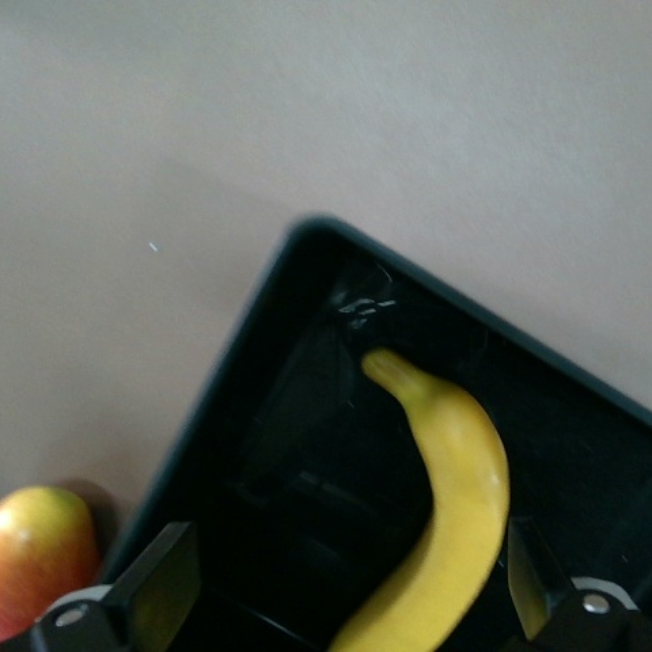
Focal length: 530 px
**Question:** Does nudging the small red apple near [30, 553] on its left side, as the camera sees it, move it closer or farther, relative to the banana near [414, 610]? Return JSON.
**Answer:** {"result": "closer"}

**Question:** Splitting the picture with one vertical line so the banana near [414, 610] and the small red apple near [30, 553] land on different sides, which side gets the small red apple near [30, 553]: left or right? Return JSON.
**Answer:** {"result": "left"}

